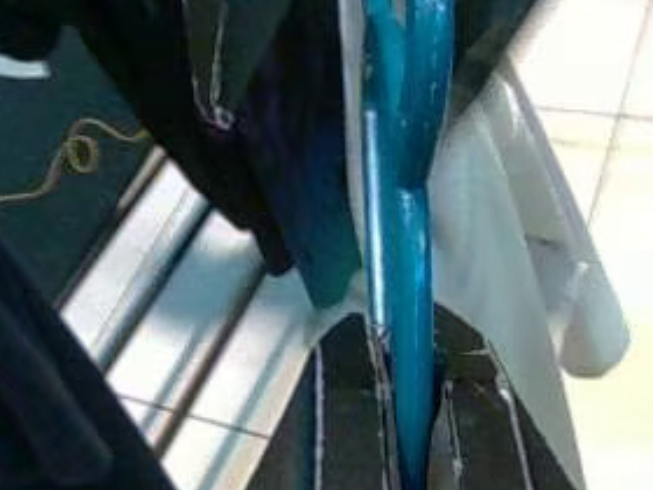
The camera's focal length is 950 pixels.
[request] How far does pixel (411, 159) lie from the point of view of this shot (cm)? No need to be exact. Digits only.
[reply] 9
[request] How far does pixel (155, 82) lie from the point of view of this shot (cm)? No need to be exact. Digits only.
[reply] 84
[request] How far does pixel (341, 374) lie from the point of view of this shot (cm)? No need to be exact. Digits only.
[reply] 9
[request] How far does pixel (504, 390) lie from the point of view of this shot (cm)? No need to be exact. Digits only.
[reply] 9
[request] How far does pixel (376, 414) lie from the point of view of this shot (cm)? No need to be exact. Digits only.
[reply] 8
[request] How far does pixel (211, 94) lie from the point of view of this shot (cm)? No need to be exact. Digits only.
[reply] 14
